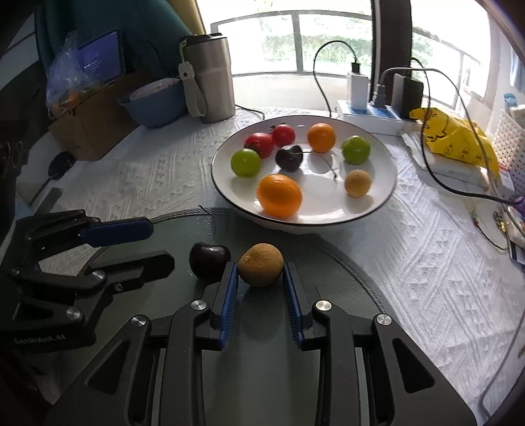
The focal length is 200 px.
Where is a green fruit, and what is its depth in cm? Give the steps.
Location: (245, 163)
Edges: (230, 163), (261, 163)
Span in the image = 261 - 230 = 31 px
Real span ~ 3.0 cm
Distance = focal length * real span / span in the image = 200 * 3.0 / 31 = 19.4 cm
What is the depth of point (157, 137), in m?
0.32
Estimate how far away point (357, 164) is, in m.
0.19
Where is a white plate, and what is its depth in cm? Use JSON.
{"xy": [327, 204], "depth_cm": 16.6}
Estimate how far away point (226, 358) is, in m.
0.10
